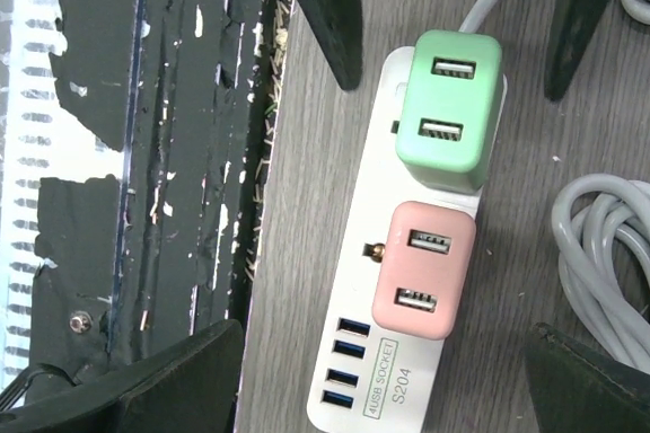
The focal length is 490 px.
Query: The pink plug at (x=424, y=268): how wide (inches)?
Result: Approx. 1 in.
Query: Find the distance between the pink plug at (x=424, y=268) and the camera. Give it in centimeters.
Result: Approx. 15 cm.
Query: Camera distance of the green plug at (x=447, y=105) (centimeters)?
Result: Approx. 14 cm.
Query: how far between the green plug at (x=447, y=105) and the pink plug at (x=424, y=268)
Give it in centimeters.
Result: Approx. 5 cm.
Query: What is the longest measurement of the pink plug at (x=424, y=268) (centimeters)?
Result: Approx. 4 cm.
